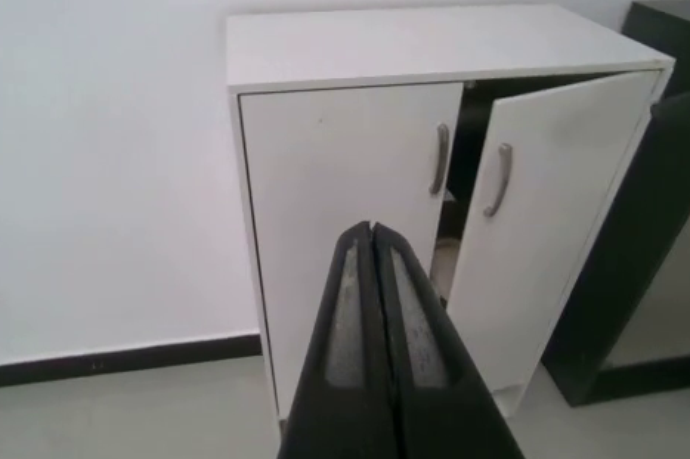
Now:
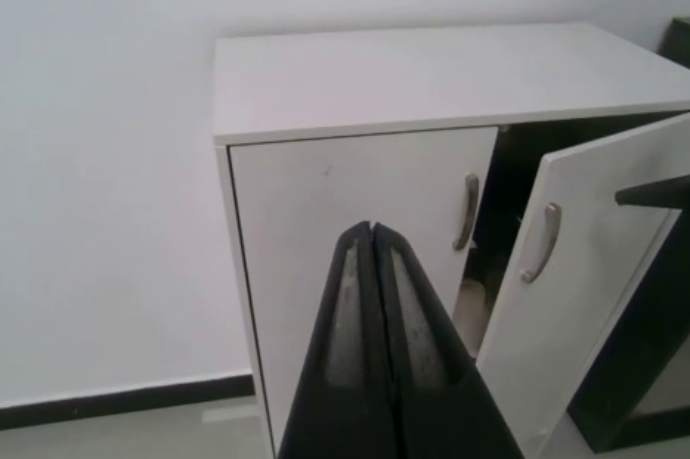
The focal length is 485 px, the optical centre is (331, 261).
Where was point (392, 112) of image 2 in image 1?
[375, 70]
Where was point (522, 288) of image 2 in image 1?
[485, 223]
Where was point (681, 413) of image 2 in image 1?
[651, 368]
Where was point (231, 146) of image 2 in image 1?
[241, 95]
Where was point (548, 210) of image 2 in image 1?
[502, 149]
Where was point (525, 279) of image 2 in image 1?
[486, 214]
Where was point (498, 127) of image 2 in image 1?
[464, 83]
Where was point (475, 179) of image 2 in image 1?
[445, 129]
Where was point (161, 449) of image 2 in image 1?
[174, 400]
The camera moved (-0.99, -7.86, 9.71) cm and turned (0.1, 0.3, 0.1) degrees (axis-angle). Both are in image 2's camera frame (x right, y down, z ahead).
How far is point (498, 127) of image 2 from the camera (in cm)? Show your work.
Match in image 1: (464, 83)
Lens distortion: small
With the camera's turn undone = (464, 83) rotated by (-0.1, -0.3, -0.1) degrees = (461, 84)
Shift in y = 84 - 127 = -43 px
Pixels from centre = 84 - 261 = -177 px
Depth = (focal length * move down - pixels from centre * move ahead) / shift = (485 * (-7.86) - (-177) * 9.71) / (-43) = (-3812.1 - (-1718.67)) / (-43) = -2093.43 / (-43) = 48.7 cm
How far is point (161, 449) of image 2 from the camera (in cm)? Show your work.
Match in image 1: (174, 400)
Lens distortion: small
With the camera's turn undone = (174, 400) rotated by (-0.1, -0.3, -0.1) degrees = (171, 401)
Shift in y = 401 - 449 = -48 px
Pixels from centre = 401 - 261 = 140 px
Depth = (focal length * move down - pixels from centre * move ahead) / shift = (485 * (-7.86) - 140 * 9.71) / (-48) = (-3812.1 - 1359.4) / (-48) = -5171.5 / (-48) = 107.7 cm
